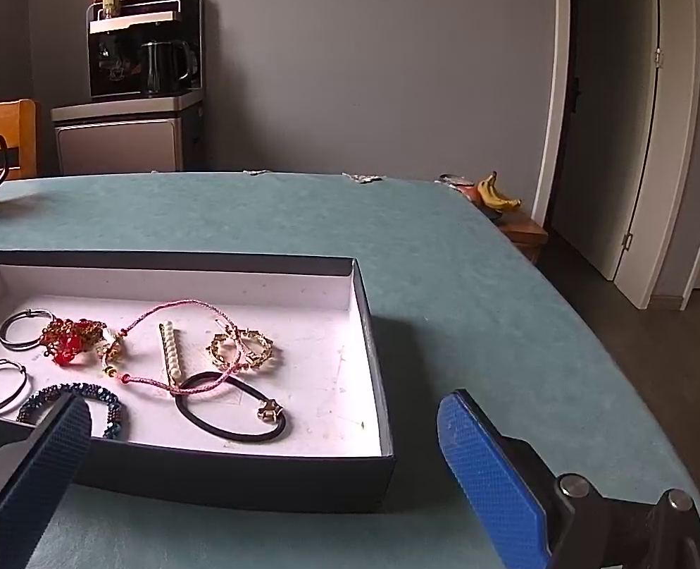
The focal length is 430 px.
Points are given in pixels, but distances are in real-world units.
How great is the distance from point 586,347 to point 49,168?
1.478 m

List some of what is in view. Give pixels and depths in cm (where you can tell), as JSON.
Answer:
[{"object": "tray", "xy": [238, 483], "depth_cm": 15.6}, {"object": "pink cord", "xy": [189, 342]}]

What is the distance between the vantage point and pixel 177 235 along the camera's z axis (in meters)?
0.411

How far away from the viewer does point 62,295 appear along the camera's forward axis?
28.7 cm

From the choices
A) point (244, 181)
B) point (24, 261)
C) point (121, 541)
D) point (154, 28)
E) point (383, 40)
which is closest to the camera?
point (121, 541)

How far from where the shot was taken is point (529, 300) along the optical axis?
0.360 metres

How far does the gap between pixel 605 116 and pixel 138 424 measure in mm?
2498

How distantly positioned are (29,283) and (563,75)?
1750 mm

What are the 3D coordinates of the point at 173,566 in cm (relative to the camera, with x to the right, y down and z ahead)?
(-6.4, 11.5, 13.7)

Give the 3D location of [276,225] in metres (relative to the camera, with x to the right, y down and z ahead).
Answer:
(-0.078, -0.063, 0.454)

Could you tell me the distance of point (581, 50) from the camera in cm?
186.7

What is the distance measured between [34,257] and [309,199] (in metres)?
0.337

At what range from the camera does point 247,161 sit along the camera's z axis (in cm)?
145.6

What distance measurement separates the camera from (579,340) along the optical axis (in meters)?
0.313

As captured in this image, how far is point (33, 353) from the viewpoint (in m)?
0.225

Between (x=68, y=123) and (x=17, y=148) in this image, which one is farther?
(x=68, y=123)

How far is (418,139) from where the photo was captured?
148.2cm

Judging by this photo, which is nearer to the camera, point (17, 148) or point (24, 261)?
point (24, 261)
